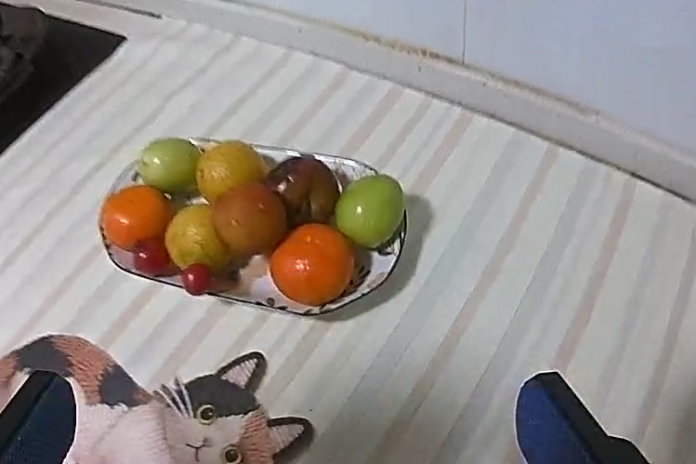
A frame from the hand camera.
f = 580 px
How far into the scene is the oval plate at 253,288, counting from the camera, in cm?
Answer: 47.2 cm
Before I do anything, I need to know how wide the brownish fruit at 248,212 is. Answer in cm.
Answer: 5.3 cm
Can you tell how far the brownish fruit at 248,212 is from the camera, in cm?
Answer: 42.0 cm
